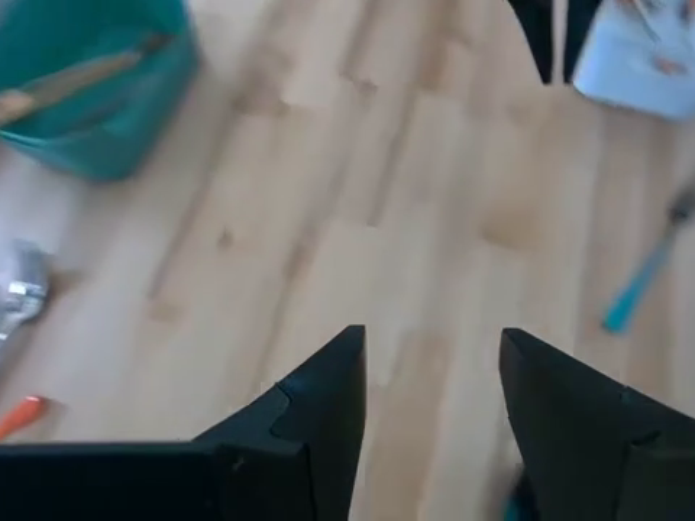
Which sits in front relative to the camera, point (x=258, y=337) or point (x=249, y=62)?
Answer:
point (x=258, y=337)
Find the depth of point (x=578, y=423). Use metres. A rough figure will do.
Answer:
0.07
Using depth, how far is point (x=578, y=423) from point (x=258, y=337)? Use metres. A rough figure will do.
Answer:
0.34
